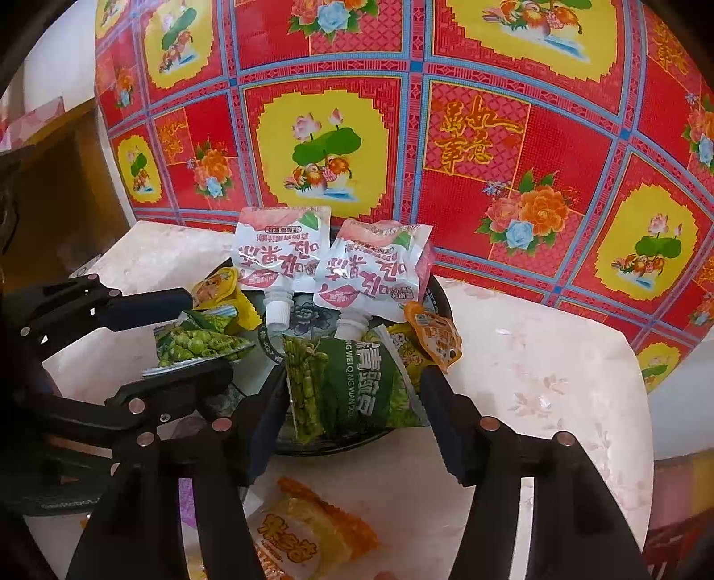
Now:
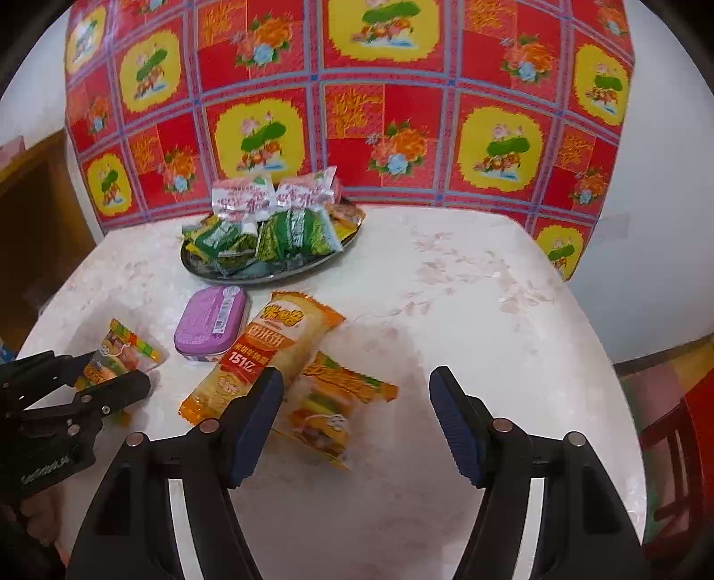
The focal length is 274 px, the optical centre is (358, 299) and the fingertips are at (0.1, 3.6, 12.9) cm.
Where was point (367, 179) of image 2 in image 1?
[472, 244]
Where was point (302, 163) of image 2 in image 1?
[380, 199]
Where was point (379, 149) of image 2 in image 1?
[500, 206]
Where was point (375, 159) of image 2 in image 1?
[491, 219]
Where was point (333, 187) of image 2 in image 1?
[420, 265]
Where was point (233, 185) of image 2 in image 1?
[268, 223]
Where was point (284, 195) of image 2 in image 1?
[340, 261]
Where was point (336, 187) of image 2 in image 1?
[425, 262]
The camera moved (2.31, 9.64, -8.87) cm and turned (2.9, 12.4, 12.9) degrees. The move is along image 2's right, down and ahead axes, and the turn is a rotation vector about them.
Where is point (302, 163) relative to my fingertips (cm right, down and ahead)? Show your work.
In image 1: (380, 199)
Lens distortion: too large to triangulate
Estimated depth ≈ 29.2 cm
Right of the camera ≈ -6.6 cm
Down from the camera ≈ -16.1 cm
Offset = (right, down, depth) - fingertips = (-6.6, -16.1, 29.2) - (0.1, 3.6, 12.9) = (-6.7, -19.7, 16.3) cm
Between the fingers? no
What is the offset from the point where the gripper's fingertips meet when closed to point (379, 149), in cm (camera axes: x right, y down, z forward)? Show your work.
In image 1: (500, 206)
Lens distortion: too large to triangulate
Estimated depth ≈ 27.9 cm
Right of the camera ≈ 2.4 cm
Down from the camera ≈ -17.0 cm
Offset = (right, down, depth) - fingertips = (2.4, -17.0, 27.9) - (0.1, 3.6, 12.9) = (2.3, -20.6, 15.0) cm
Between the fingers? no
